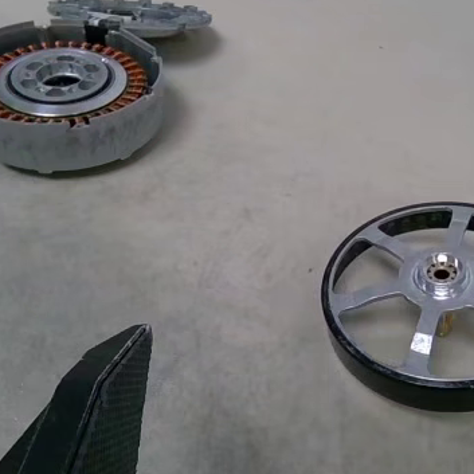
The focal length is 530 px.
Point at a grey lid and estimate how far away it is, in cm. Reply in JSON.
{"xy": [143, 18], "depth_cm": 29.8}
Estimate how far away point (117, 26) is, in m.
0.28
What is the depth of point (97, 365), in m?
0.08
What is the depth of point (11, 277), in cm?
19.4
